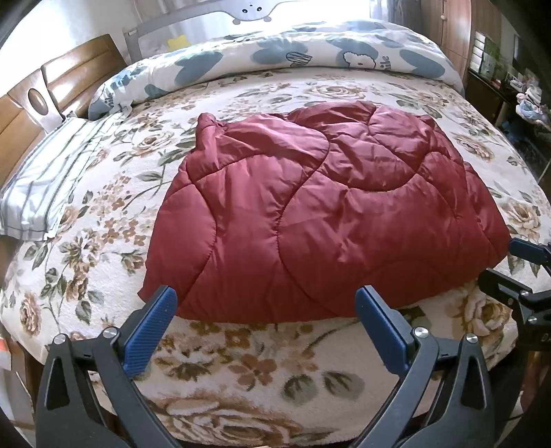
Input: between the dark red quilted padded garment at (310, 213) and the rolled blue-and-white duvet at (276, 58) which is further from camera
Output: rolled blue-and-white duvet
Input: between the point at (89, 262) and the point at (333, 190) which is further from camera
Output: point at (89, 262)
Input: between the point at (208, 59) and the floral blanket at (241, 364) which is further from camera
Output: point at (208, 59)
